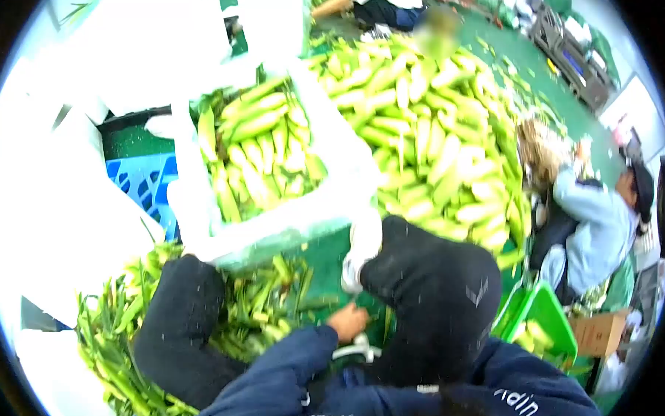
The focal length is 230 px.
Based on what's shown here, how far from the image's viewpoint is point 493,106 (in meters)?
0.716

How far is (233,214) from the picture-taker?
2.079ft

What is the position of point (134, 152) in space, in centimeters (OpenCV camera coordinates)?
(-104.4, -29.1, 83.6)

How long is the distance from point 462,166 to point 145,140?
1.422m

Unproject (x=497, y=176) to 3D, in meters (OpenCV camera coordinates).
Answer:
(0.656, -0.125, 0.727)

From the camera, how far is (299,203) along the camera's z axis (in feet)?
2.339

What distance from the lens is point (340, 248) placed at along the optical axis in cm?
77.6

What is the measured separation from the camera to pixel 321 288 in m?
0.699

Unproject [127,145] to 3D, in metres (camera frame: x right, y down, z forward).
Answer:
(-1.132, -0.344, 0.838)

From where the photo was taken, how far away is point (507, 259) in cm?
78.6

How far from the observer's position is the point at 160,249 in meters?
0.536

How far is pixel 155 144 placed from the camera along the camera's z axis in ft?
2.734

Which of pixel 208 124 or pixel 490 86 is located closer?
pixel 208 124

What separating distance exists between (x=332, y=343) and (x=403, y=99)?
794 millimetres

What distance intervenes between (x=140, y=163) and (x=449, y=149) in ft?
3.779

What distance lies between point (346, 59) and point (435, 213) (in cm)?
91.3

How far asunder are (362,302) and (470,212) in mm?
463

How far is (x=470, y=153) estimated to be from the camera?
671 mm

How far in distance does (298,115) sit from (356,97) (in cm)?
26.4
